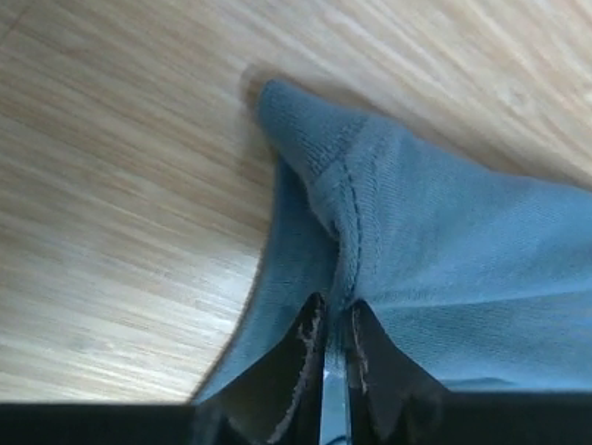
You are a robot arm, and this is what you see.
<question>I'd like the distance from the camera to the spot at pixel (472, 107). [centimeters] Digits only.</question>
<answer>16.1</answer>
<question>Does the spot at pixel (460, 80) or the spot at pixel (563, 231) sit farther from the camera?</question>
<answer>spot at pixel (563, 231)</answer>
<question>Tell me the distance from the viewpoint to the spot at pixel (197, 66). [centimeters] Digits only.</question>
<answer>13.3</answer>
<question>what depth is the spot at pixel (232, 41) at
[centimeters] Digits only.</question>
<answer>13.4</answer>
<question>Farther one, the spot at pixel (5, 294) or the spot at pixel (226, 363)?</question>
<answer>spot at pixel (226, 363)</answer>
